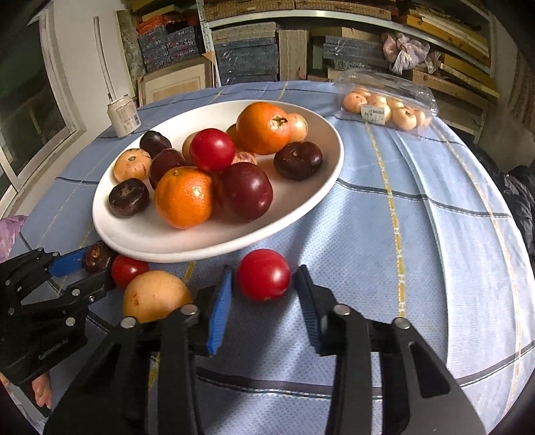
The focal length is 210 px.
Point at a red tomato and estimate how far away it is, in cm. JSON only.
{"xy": [262, 271], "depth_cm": 10.9}
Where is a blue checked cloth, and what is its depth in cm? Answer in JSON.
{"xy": [413, 231], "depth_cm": 13.8}
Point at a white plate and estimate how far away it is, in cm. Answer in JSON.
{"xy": [142, 236], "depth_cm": 14.7}
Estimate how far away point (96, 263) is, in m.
0.12
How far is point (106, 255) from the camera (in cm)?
12.8
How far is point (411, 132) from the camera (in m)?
0.24
